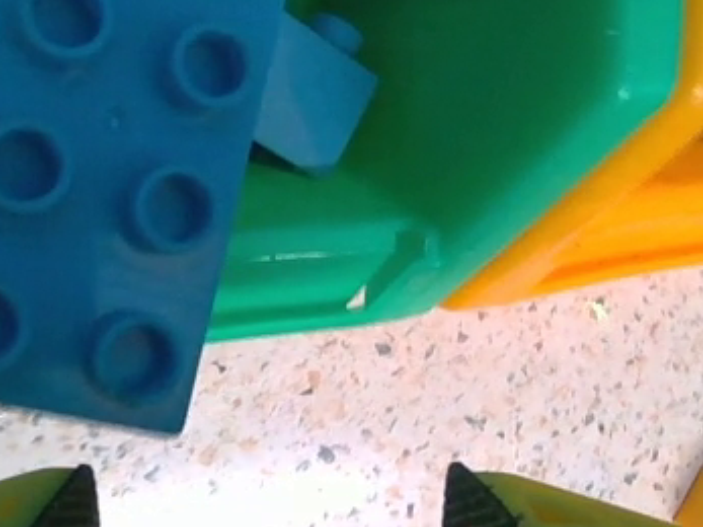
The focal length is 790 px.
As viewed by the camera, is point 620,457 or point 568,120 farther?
point 620,457

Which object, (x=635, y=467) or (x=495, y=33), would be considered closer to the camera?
(x=495, y=33)

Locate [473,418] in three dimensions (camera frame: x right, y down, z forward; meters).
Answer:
(0.029, 0.037, 0.197)

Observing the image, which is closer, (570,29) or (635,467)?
(570,29)

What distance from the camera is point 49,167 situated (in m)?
0.079

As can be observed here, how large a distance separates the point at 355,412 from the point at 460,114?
3.42 inches

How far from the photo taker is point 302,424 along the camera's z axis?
0.569 feet

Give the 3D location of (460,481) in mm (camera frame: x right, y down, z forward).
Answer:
(12, 24, 90)

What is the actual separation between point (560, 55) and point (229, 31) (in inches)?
1.59

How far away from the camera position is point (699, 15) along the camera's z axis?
0.093 metres

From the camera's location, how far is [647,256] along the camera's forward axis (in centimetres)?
16.3

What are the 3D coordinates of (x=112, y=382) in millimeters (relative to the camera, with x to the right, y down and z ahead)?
(-25, 12, 81)

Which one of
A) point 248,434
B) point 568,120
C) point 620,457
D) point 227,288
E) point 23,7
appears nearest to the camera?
point 23,7

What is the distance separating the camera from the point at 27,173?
0.255 ft

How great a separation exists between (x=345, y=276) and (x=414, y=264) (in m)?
0.011

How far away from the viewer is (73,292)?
0.079 metres

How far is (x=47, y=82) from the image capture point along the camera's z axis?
0.261 feet

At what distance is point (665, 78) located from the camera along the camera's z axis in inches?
3.67

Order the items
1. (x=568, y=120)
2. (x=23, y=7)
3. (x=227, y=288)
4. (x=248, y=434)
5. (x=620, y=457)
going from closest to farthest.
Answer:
(x=23, y=7)
(x=568, y=120)
(x=227, y=288)
(x=248, y=434)
(x=620, y=457)

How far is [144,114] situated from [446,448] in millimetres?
134

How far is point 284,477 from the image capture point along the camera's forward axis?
0.572ft

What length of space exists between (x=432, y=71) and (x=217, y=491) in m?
0.099

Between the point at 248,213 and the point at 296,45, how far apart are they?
1.05 inches
